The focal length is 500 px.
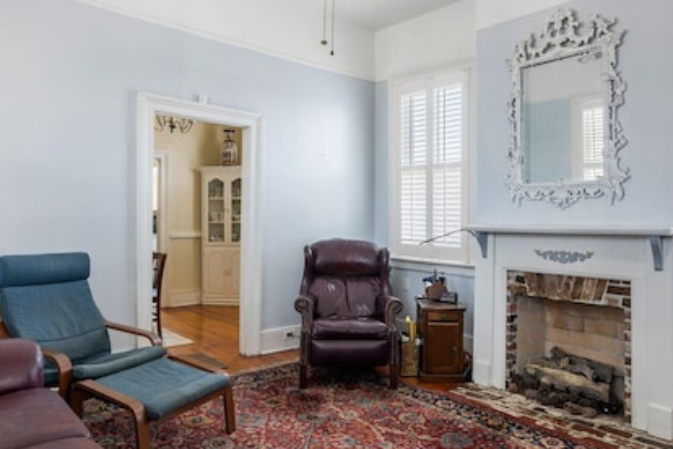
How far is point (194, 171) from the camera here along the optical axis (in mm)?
7471

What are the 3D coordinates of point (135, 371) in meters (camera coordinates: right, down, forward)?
(-1.16, 0.86, 2.91)

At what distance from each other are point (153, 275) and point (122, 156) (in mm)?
1103

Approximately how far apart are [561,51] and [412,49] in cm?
198

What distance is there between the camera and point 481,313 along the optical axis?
384 cm

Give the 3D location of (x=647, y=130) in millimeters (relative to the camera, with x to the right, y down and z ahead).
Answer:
(1897, -567, 2953)

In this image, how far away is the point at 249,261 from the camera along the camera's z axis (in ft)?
15.3

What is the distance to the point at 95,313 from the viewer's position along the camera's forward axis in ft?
11.1

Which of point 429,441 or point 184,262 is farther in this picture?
point 184,262

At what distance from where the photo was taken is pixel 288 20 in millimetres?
4816

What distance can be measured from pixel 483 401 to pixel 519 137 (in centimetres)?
192

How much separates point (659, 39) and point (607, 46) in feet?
0.98

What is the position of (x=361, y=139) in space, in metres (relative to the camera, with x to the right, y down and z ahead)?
(0.28, -0.92, 5.38)

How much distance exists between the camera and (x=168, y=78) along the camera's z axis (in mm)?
4105

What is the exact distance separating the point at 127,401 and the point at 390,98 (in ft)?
12.8

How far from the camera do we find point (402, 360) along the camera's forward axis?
4.12 m

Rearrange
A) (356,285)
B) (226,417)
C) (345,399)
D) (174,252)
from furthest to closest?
(174,252) > (356,285) > (345,399) > (226,417)

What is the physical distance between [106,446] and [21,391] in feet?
2.19

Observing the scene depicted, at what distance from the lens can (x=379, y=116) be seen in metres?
5.42

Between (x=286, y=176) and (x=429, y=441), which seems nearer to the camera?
(x=429, y=441)

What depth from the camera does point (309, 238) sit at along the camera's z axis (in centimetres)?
499

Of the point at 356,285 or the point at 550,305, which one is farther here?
the point at 356,285

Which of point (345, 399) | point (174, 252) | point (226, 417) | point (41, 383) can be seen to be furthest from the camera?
point (174, 252)
